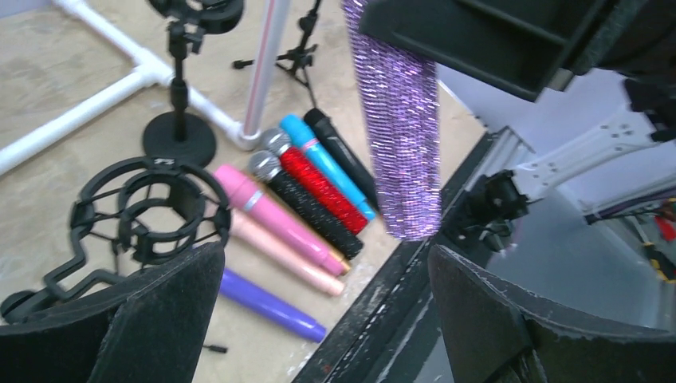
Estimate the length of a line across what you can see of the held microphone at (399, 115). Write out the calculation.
Actual size ≈ 3.7 cm
Edge pixels: (365, 122), (438, 109)
Size in pixels = sqrt((438 - 365)^2 + (122 - 109)^2) = 74 px
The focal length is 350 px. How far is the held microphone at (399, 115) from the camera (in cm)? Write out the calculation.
Depth = focal length * actual size / size in pixels = 350 * 3.7 / 74 = 17.5 cm
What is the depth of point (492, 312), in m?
0.086
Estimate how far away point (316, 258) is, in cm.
51.1
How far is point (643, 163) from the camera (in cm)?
73.3
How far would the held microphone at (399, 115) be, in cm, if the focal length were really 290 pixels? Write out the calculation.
Depth = focal length * actual size / size in pixels = 290 * 3.7 / 74 = 14.5 cm
